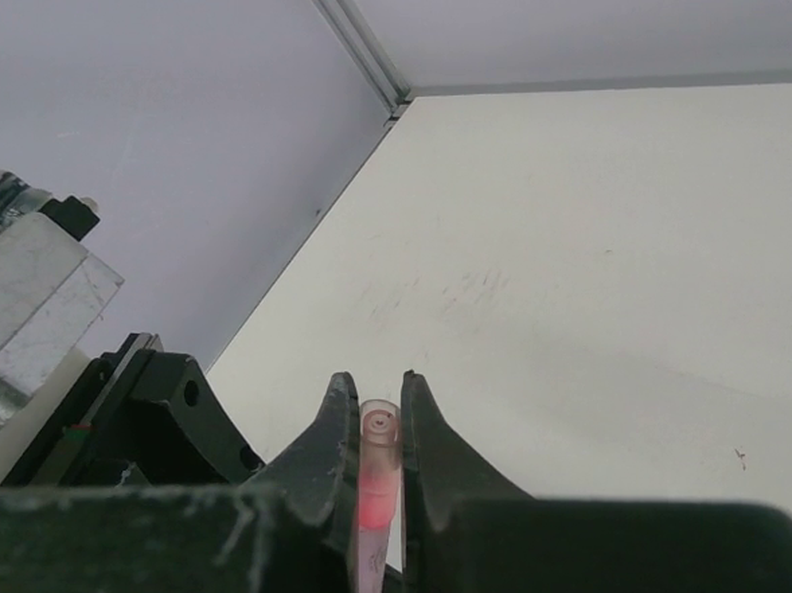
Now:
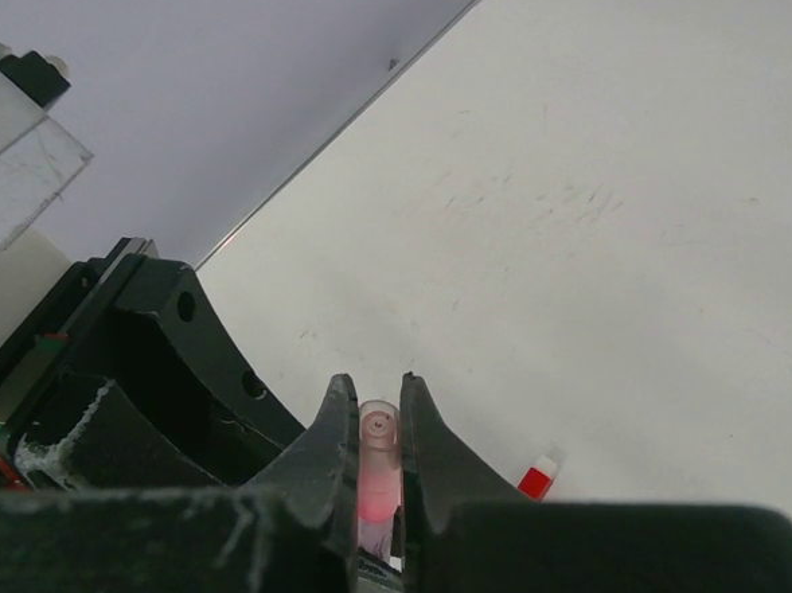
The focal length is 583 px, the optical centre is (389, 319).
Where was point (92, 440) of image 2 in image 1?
moved
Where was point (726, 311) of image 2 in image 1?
[604, 345]
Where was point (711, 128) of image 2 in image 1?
[566, 206]
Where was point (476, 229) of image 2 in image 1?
[398, 328]
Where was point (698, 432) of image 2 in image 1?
[602, 451]
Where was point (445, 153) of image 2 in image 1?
[366, 273]
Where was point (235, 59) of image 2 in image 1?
[185, 236]
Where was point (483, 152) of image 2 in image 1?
[395, 265]
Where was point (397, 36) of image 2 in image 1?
[317, 191]
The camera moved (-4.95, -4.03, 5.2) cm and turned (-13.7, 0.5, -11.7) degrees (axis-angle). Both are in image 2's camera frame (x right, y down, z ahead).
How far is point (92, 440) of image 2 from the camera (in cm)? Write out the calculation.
Same point in image 1: it moved, so can't triangulate
Depth by eye ≈ 11.3 cm
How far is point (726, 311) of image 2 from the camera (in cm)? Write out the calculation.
Same point in image 1: (604, 345)
Lens distortion: small
Without the rotation = (604, 345) rotated by (13.7, -0.5, 11.7) degrees = (605, 249)
Shift in x = 605 - 726 = -121 px
Pixels from centre = 605 - 389 = 216 px
Depth = (focal length × move right - pixels from centre × move ahead) / shift = (583 × (-4.95) - 216 × 5.2) / (-121) = (-2885.85 - 1123.2) / (-121) = -4009.05 / (-121) = 33.1 cm
